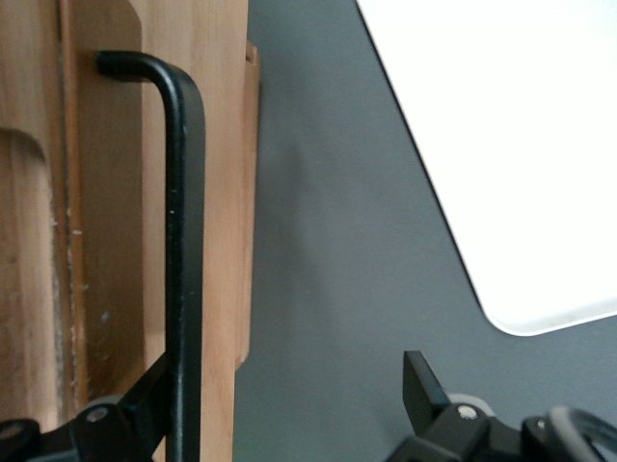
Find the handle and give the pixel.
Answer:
[184,242]

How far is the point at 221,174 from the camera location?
198 mm

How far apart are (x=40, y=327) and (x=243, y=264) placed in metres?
0.283

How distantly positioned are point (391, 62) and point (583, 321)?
301mm

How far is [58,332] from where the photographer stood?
12.1cm

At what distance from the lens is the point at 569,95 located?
316 millimetres

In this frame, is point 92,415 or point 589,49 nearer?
point 92,415

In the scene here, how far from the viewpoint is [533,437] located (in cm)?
8.6

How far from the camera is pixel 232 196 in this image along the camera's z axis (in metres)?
0.209

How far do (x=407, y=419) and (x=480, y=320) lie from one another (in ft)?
0.452

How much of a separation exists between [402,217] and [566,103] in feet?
0.557

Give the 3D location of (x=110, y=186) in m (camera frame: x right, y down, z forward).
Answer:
(-0.073, -0.016, 0.133)

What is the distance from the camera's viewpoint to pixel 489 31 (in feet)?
1.061

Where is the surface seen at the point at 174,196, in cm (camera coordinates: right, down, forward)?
(-4.3, -1.1, 11.5)

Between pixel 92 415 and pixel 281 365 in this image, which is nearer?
pixel 92 415

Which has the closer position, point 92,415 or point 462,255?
point 92,415

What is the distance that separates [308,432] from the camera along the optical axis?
0.438m

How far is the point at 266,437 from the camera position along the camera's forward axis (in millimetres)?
456
